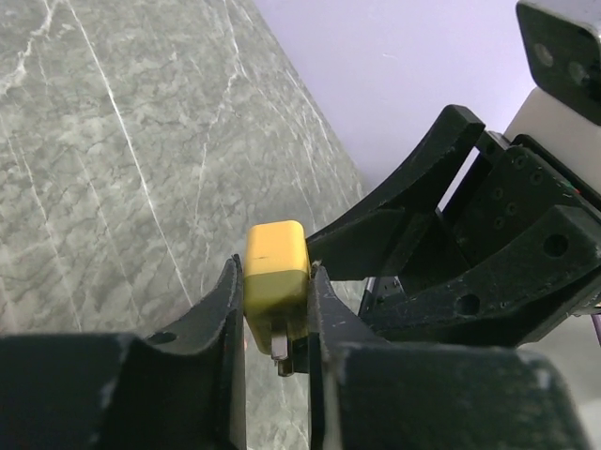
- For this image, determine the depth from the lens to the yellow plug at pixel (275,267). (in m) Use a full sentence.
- The estimated depth of the yellow plug at pixel (275,267) from the camera is 0.141 m.
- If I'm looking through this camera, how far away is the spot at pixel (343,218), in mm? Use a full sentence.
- Relative to the camera, the spot at pixel (343,218) sits at a depth of 180 mm.
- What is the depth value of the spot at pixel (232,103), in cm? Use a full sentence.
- From the lens, the spot at pixel (232,103) is about 41.8 cm away.
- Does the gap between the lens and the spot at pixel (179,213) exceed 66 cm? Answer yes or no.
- No
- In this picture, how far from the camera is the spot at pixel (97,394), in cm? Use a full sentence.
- The spot at pixel (97,394) sits 3.8 cm from the camera.
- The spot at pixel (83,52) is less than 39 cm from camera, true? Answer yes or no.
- Yes
